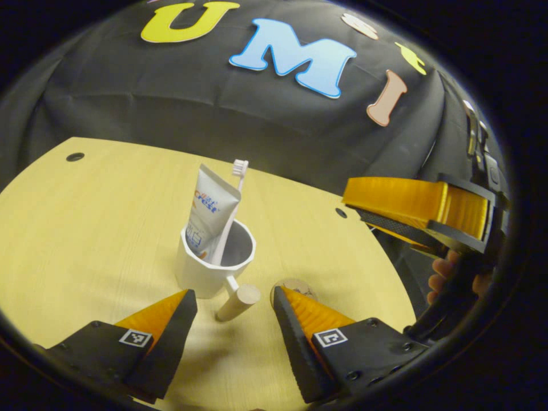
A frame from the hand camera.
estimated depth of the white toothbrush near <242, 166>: 21cm
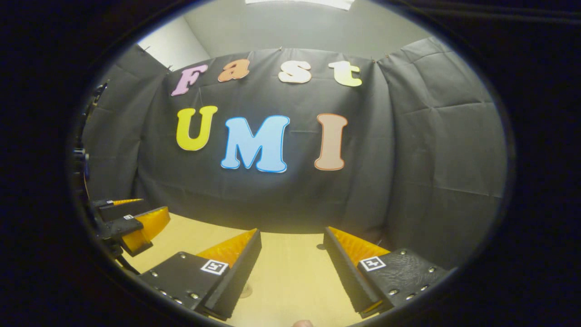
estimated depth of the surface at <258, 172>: 71cm
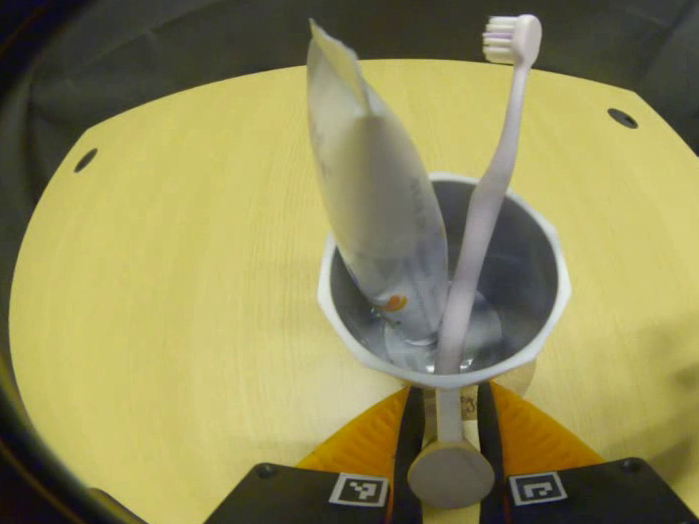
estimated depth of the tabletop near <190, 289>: 24cm
